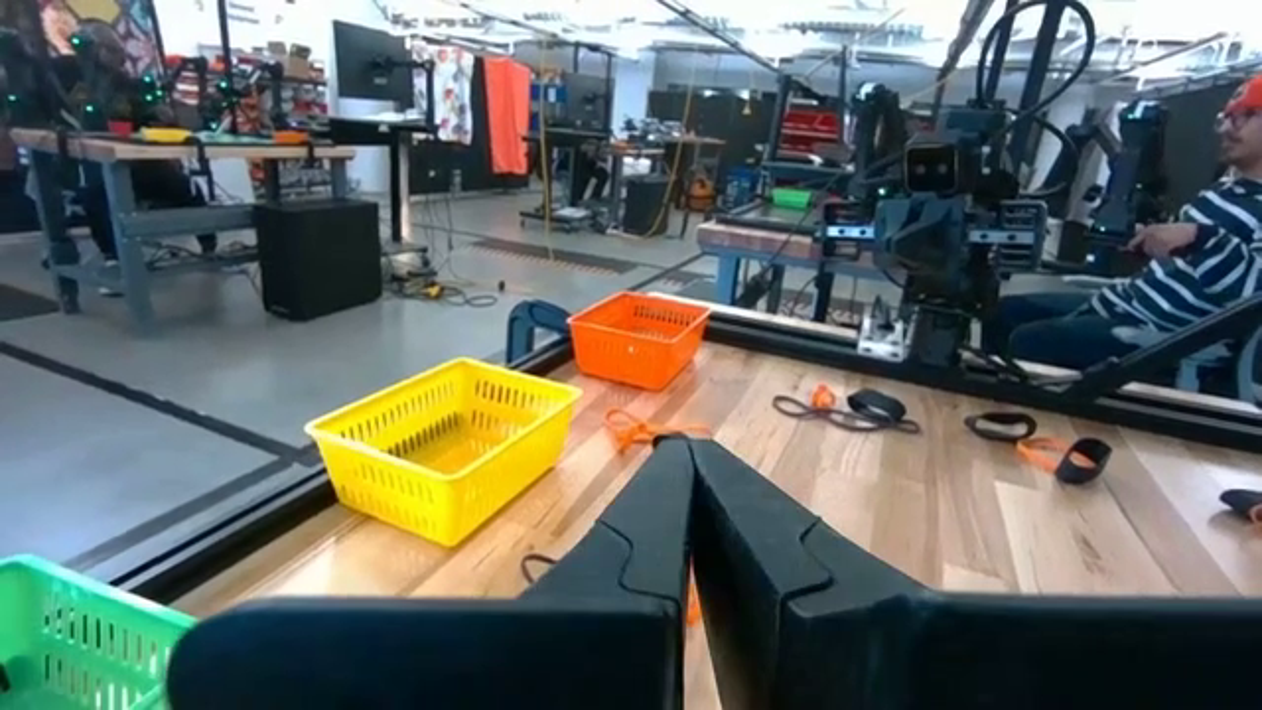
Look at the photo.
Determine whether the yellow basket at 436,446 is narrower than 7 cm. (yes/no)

No

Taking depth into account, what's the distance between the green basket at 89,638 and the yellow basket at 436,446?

24.3 cm

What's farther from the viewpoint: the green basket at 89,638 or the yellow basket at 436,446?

The yellow basket

